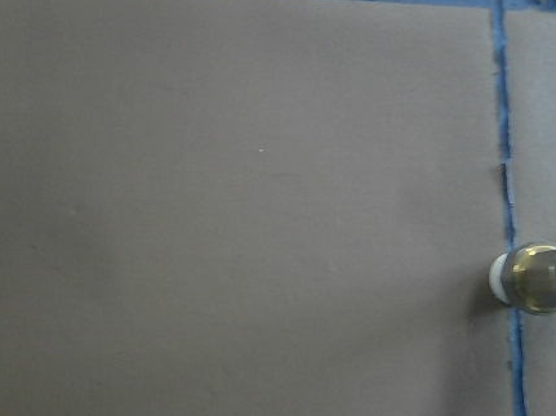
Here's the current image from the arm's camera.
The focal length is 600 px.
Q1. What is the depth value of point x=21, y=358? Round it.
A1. 32 cm

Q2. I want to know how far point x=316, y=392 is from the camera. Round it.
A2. 33 cm

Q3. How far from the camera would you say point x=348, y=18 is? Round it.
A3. 36 cm

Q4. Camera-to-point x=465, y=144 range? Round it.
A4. 36 cm

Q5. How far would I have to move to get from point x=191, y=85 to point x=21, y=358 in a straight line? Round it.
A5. 18 cm

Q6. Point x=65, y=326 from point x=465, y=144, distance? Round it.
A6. 25 cm

